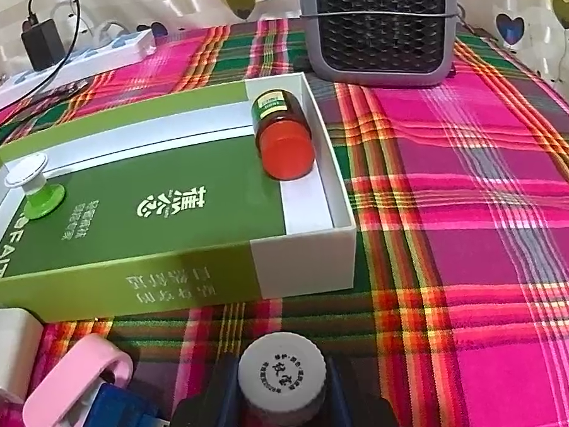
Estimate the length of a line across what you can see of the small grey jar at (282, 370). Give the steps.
True size ≈ 2.9 cm
Edge pixels: (282, 332), (282, 425)
Size in pixels = 425 - 332 = 93 px
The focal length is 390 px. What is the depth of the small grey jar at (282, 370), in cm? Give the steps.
Depth = focal length * true size / size in pixels = 390 * 2.9 / 93 = 12.2 cm
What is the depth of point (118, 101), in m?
0.319
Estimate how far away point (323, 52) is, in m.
0.259
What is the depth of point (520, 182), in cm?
19.2
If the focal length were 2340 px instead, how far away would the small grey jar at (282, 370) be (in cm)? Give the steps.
Depth = focal length * true size / size in pixels = 2340 * 2.9 / 93 = 73.0 cm
